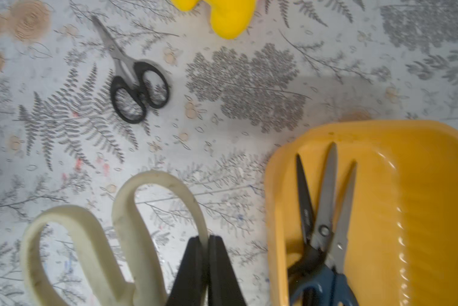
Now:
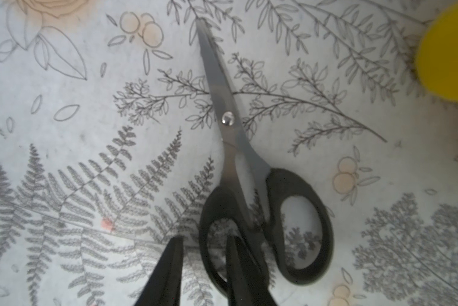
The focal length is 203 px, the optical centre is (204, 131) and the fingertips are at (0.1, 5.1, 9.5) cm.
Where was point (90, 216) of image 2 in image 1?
[66, 113]
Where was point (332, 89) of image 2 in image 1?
[149, 25]
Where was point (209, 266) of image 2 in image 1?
[121, 114]
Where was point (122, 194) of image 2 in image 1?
[78, 98]
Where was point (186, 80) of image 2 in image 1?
[91, 42]
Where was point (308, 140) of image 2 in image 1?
[147, 47]
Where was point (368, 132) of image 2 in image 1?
[170, 35]
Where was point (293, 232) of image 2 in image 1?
[157, 87]
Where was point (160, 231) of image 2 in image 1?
[99, 108]
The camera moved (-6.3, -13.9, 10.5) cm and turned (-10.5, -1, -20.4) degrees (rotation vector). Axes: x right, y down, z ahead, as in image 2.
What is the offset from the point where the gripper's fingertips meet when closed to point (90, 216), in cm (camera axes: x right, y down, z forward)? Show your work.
Match in image 1: (66, 113)
Lens distortion: small
Corrected for the turn = (66, 113) rotated by (10.5, 1, 20.4) degrees = (86, 26)
Disparity in y = 26 - 216 = -190 px
Pixels from centre = 26 - 131 = -105 px
Depth = (focal length * move down - pixels from centre * move ahead) / disparity = (203 * (-13.9) - (-105) * 10.5) / (-190) = (-2821.7 - (-1102.5)) / (-190) = -1719.2 / (-190) = 9.0 cm
Right of the camera ~ -5.1 cm
Down from the camera ~ 3.5 cm
From the fingertips = (right, down, depth) - fingertips = (-5.1, 3.5, 9.0) - (0.1, 5.1, 9.5) = (-5.2, -1.6, -0.5) cm
Would the fingertips close on that exact spot? no
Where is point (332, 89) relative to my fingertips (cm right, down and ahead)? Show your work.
Match in image 1: (149, 25)
Lens distortion: small
Corrected for the turn = (149, 25) rotated by (10.5, 1, 20.4) degrees = (198, -41)
Disparity in x = 198 - 332 = -134 px
Pixels from centre = 198 - 204 = -6 px
Depth = (focal length * move right - pixels from centre * move ahead) / disparity = (203 * (-6.3) - (-6) * 10.5) / (-134) = (-1278.9 - (-63)) / (-134) = -1215.9 / (-134) = 9.1 cm
Right of the camera = (x - centre x) * depth / focal length = (332 - 204) * 9.1 / 203 = 5.7 cm
Down from the camera = (y - centre y) * depth / focal length = (89 - 131) * 9.1 / 203 = -1.9 cm
From the fingertips = (right, down, depth) - fingertips = (5.7, -1.9, 9.1) - (0.1, 5.1, 9.5) = (5.6, -7.0, -0.4) cm
Would the fingertips close on that exact spot? no
